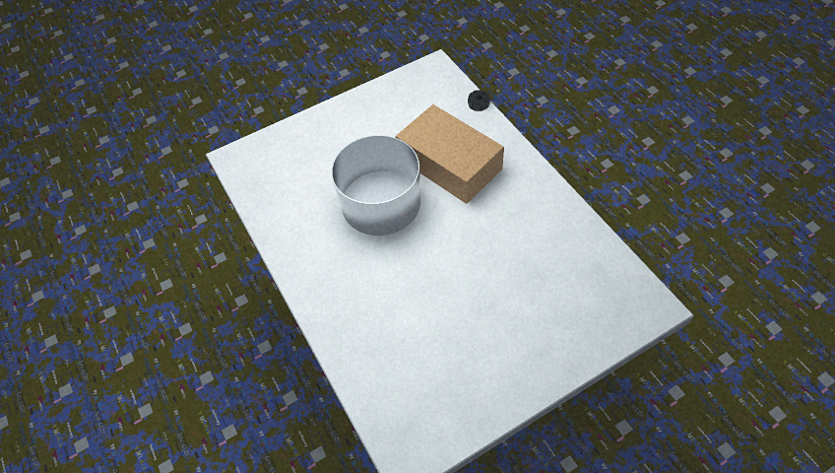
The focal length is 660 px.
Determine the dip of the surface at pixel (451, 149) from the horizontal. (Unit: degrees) 0
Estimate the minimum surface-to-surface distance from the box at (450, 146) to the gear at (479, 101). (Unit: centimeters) 8
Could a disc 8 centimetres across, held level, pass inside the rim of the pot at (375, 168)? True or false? True.
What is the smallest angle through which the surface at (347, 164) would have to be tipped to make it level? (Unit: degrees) 88
